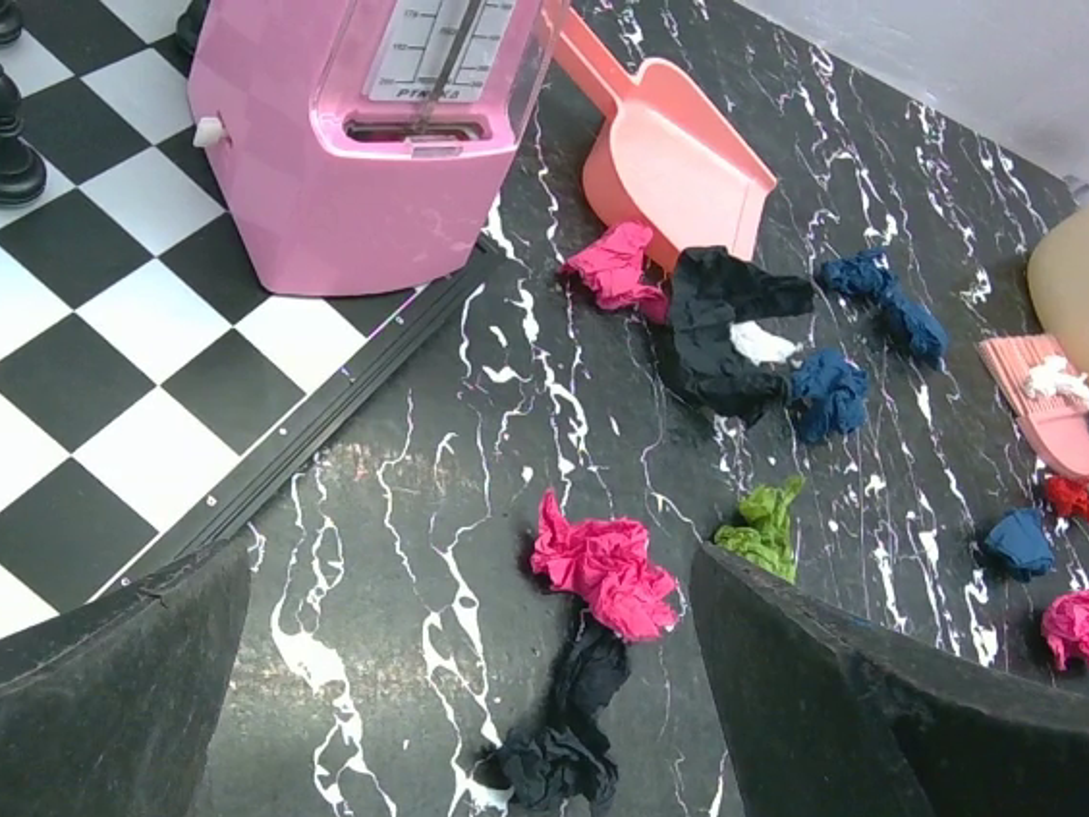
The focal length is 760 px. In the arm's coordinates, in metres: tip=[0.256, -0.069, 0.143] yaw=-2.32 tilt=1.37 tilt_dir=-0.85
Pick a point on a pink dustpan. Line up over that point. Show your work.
Pink dustpan: at (670, 165)
Spot straight below the gripper: (296, 678)
Offset right in the picture ≈ 0.191 m
Offset up in the picture ≈ 0.325 m
Picture right, in the arm's axes = (cos(yaw), sin(yaw)) = (cos(-2.32), sin(-2.32)) = (-0.681, -0.732)
Picture up, in the arm's axes = (-sin(yaw), cos(yaw)) = (0.732, -0.681)
Move = offset right * picture right + offset up * picture up = 0.191 * (-0.681, -0.732) + 0.325 * (0.732, -0.681) = (0.108, -0.361) m
Goal = tip + move = (0.256, -0.069) + (0.108, -0.361) = (0.364, -0.430) m
Length of the move = sqrt(0.108^2 + (-0.361)^2) = 0.377 m
Already lined up (within 0.02 m)? 0.377 >= 0.02, so no
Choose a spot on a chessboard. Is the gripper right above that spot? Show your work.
Chessboard: at (99, 394)
Spot straight below the gripper: (296, 678)
Offset right in the picture ≈ -0.079 m
Offset up in the picture ≈ 0.076 m
Picture right, in the arm's axes = (cos(yaw), sin(yaw)) = (cos(-2.32), sin(-2.32)) = (-0.681, -0.732)
Picture up, in the arm's axes = (-sin(yaw), cos(yaw)) = (0.732, -0.681)
Move = offset right * picture right + offset up * picture up = -0.079 * (-0.681, -0.732) + 0.076 * (0.732, -0.681) = (0.109, 0.006) m
Goal = tip + move = (0.256, -0.069) + (0.109, 0.006) = (0.365, -0.063) m
Length of the move = sqrt(0.109^2 + 0.006^2) = 0.109 m
Lined up (within 0.02 m)? 0.109 >= 0.02, so no
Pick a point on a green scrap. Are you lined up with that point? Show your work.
Green scrap: at (765, 539)
Spot straight below the gripper: (296, 678)
Offset right in the picture ≈ 0.210 m
Offset up in the picture ≈ 0.081 m
Picture right, in the arm's axes = (cos(yaw), sin(yaw)) = (cos(-2.32), sin(-2.32)) = (-0.681, -0.732)
Picture up, in the arm's axes = (-sin(yaw), cos(yaw)) = (0.732, -0.681)
Move = offset right * picture right + offset up * picture up = 0.210 * (-0.681, -0.732) + 0.081 * (0.732, -0.681) = (-0.084, -0.209) m
Goal = tip + move = (0.256, -0.069) + (-0.084, -0.209) = (0.172, -0.278) m
Length of the move = sqrt((-0.084)^2 + (-0.209)^2) = 0.225 m
Lined up (within 0.02 m)? 0.225 >= 0.02, so no
